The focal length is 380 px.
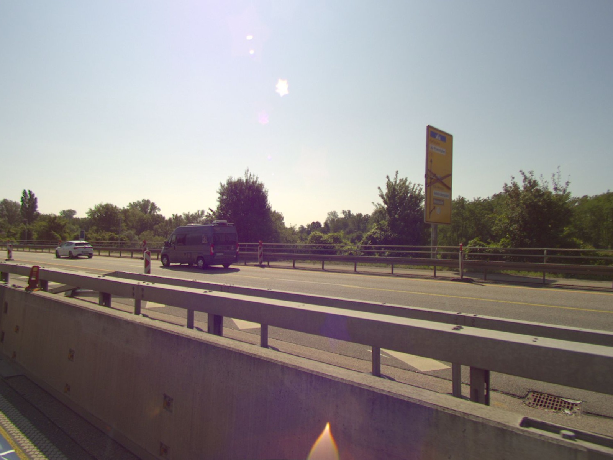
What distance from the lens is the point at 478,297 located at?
11.9m

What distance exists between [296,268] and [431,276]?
7410mm

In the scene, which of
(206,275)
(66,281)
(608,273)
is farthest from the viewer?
(206,275)

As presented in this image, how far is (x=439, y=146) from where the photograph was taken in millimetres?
21610

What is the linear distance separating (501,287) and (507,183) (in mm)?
9199

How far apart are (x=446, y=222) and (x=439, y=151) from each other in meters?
3.90

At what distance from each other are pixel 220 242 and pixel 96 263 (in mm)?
13186

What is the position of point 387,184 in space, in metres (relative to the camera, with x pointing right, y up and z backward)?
(5.46, 2.97, -26.38)

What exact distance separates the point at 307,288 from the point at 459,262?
273 inches

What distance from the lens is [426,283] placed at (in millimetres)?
15371

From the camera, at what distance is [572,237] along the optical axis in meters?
19.6

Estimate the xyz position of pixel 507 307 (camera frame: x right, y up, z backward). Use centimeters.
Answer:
(518, -194, -1031)

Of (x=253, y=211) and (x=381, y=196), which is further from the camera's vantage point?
(x=253, y=211)

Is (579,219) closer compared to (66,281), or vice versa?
(66,281)

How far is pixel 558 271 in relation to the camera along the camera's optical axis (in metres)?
14.5

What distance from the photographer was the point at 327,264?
2465 centimetres

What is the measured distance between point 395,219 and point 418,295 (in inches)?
552

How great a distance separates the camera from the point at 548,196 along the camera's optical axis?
1949 centimetres

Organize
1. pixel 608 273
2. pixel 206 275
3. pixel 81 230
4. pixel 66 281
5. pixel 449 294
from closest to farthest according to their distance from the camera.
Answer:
pixel 449 294, pixel 608 273, pixel 66 281, pixel 206 275, pixel 81 230

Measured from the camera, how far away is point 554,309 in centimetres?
1003

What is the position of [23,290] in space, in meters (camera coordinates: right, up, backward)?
(-9.58, -1.99, -12.30)

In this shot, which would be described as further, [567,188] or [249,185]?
[249,185]

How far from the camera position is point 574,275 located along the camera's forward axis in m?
17.5
